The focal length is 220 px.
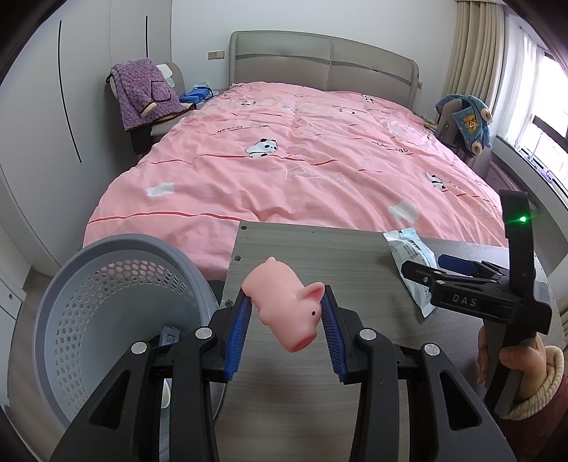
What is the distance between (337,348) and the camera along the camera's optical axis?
0.074 meters

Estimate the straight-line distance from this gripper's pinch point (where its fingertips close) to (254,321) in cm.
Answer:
8.5

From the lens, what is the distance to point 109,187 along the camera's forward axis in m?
0.477

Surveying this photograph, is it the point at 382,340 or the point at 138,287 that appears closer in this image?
the point at 382,340

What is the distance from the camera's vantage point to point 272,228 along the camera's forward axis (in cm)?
28.0

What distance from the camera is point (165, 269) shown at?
0.235 meters

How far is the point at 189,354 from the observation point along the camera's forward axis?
0.062 m

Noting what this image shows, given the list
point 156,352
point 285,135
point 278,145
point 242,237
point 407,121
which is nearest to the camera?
point 156,352

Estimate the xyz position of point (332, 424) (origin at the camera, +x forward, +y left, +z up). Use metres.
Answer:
(0.136, -0.041, -0.155)

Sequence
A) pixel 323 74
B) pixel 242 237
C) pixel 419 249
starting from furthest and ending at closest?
pixel 323 74
pixel 242 237
pixel 419 249

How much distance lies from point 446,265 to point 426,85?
106.47 inches

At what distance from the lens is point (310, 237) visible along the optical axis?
0.899ft

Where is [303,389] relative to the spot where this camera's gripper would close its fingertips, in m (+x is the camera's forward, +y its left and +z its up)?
(0.028, -0.016, -0.092)

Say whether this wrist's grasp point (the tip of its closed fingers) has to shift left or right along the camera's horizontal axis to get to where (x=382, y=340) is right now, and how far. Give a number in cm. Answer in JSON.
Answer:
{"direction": "right", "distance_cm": 3.7}

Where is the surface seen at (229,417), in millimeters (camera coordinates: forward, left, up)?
(135, 47, -146)

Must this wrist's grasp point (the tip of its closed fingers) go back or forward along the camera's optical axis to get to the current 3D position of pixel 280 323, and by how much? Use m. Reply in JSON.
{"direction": "back", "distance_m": 0.040}

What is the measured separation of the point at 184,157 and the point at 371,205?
0.523m

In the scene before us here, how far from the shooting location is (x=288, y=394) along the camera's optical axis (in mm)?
155

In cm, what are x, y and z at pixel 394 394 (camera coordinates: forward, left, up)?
(4.6, -3.2, -4.4)

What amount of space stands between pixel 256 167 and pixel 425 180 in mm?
502

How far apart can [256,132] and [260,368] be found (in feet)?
2.282

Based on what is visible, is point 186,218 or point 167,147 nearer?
point 186,218

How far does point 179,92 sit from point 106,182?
950mm

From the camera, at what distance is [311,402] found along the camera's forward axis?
15.1 cm

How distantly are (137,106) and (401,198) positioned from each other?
53.59 inches

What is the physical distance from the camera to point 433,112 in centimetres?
183.4

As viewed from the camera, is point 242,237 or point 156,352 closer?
point 156,352
